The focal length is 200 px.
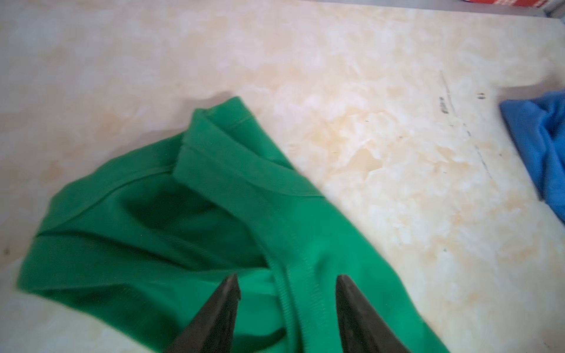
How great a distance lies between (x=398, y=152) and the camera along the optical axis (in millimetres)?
220

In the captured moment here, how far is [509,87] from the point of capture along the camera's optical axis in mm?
294

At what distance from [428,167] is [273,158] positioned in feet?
0.586

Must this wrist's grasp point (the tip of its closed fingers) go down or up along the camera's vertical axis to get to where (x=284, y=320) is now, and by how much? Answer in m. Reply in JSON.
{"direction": "down", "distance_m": 0.050}

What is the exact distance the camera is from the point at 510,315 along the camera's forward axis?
0.671 feet

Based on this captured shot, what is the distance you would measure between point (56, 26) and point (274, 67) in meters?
0.187

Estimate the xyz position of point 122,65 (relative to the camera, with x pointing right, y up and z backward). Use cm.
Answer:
(-14.2, 8.9, -17.3)

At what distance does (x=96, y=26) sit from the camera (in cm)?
17.5

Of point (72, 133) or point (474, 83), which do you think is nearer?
point (72, 133)

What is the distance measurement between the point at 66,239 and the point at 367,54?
1.058ft

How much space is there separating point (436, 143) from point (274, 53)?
21.2 cm

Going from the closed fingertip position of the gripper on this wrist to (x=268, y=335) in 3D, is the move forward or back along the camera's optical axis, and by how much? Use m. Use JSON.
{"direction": "forward", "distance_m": 0.054}

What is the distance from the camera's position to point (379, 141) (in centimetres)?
21.7

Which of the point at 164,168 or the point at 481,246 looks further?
the point at 481,246

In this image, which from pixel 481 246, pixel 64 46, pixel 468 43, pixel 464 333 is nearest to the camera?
pixel 64 46

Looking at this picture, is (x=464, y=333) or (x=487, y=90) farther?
(x=487, y=90)

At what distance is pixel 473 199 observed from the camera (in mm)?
229

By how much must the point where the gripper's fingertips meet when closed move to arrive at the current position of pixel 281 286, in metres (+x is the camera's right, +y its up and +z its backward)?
(-0.002, -0.026, -0.052)

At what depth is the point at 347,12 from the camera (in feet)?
0.825

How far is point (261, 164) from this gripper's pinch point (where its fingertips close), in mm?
94

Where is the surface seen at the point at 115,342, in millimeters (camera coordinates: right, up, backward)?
(-112, -103, -130)

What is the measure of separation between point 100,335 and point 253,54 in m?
0.245

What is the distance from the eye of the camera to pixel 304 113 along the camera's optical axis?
20.3 centimetres

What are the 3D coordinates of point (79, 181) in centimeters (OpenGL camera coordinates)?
(-14.8, -0.5, -14.3)

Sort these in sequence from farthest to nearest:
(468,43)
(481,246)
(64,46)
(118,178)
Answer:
1. (468,43)
2. (481,246)
3. (64,46)
4. (118,178)

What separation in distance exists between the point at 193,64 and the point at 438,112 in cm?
28.7

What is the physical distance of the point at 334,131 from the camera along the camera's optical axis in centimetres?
20.7
